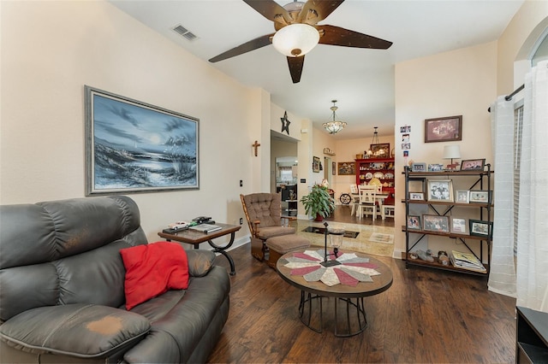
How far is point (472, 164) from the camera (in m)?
2.795
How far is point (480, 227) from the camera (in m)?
2.750
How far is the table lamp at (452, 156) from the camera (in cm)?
286.9
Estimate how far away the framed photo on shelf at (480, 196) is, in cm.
280.5
